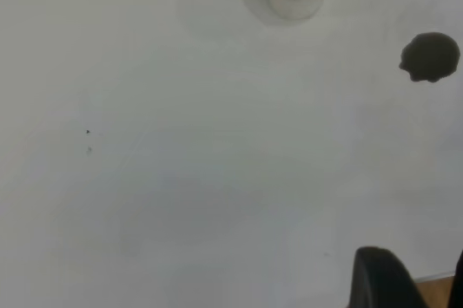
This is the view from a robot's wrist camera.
Can I get the width of the stain at x=432, y=55 in cm?
6 centimetres
Need depth of the stain at x=432, y=55 from the camera. Measure in cm.
57 centimetres
